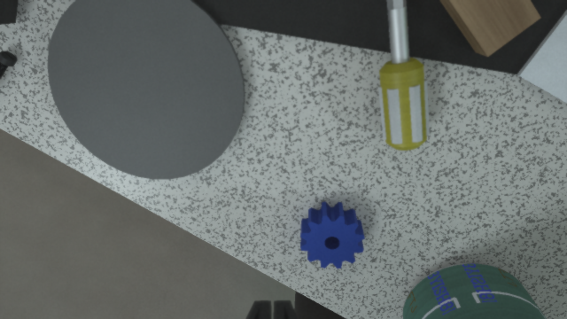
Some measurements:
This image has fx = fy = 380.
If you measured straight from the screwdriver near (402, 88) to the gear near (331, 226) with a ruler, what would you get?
I get 82 millimetres.

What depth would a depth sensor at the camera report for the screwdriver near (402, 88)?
Roughly 166 millimetres.

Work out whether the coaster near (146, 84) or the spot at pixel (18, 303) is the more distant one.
The spot at pixel (18, 303) is more distant.

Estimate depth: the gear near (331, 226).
Its depth is about 205 millimetres.

